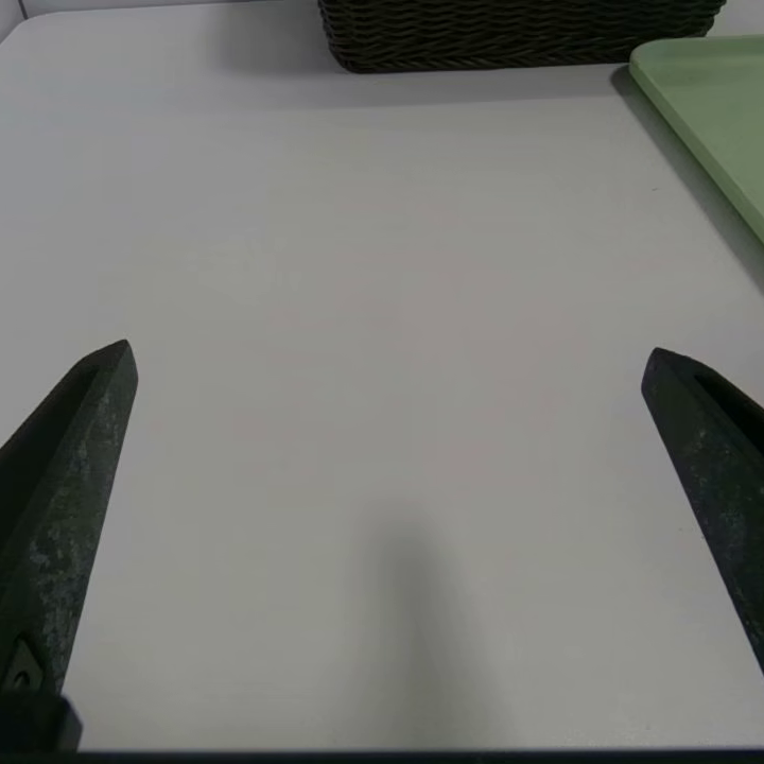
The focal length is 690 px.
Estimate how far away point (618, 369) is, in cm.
24.0
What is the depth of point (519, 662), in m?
0.17
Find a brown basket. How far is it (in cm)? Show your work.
Position in the image: (394, 35)
Edges: (327, 36), (687, 36)
Apparent size = 687 − 327 = 360 px
True size ≈ 22.2 cm
Depth = focal length × true size / apparent size = 690 × 22.2 / 360 = 42.5 cm
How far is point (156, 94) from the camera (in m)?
0.43
